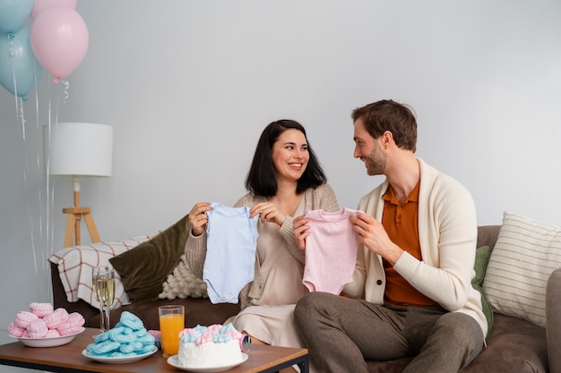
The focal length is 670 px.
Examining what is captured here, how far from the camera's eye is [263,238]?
265 cm

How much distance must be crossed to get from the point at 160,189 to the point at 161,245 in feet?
2.99

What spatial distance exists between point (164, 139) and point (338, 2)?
4.62 ft

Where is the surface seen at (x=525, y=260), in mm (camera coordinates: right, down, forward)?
(906, 275, 2482)

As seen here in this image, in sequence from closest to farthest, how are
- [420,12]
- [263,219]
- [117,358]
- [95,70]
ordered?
1. [117,358]
2. [263,219]
3. [420,12]
4. [95,70]

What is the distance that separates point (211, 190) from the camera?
3.98 meters

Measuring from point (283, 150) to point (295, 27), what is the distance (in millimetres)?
1194

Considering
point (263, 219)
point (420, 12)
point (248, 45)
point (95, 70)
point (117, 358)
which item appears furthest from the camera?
point (95, 70)

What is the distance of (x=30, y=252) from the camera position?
4.84 meters

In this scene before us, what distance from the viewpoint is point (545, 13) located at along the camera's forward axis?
2.96 meters

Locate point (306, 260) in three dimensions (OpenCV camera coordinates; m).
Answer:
(0.10, 0.27, 2.43)

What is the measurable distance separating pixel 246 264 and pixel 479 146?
1.30 m

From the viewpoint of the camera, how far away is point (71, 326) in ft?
6.93

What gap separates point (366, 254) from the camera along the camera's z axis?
2488 mm

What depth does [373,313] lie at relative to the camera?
2.28 meters

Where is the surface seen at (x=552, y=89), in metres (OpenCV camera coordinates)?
(1.20, -0.43, 2.95)

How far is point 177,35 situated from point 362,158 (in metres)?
2.09

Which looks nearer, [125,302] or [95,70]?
[125,302]

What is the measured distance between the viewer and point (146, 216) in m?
4.30

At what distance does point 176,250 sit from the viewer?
3.36 meters

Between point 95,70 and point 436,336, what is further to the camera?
point 95,70

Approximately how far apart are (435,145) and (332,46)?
77cm

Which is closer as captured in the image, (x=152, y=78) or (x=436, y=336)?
(x=436, y=336)
